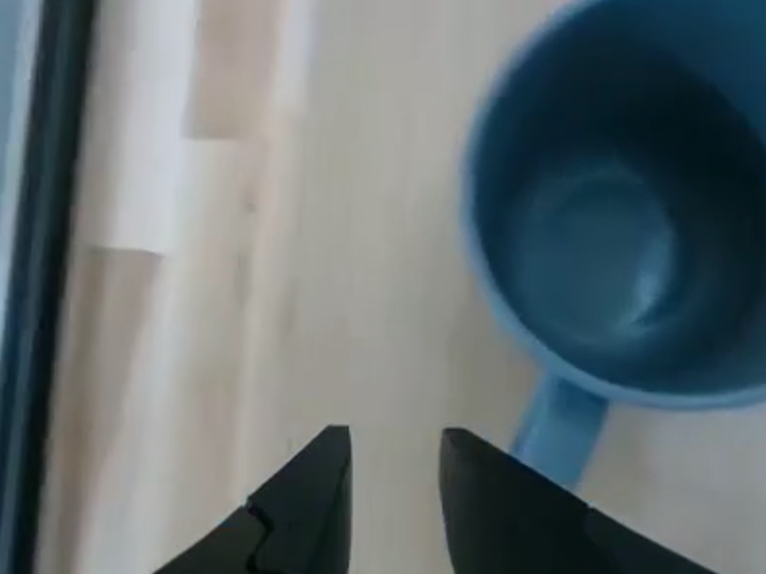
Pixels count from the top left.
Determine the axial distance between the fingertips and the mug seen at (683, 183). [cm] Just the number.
9.7
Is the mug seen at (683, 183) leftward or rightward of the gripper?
right
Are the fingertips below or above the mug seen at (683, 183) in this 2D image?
below
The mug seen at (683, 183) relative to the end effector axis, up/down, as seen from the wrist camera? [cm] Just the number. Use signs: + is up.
3.7
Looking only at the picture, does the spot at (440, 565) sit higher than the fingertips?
no
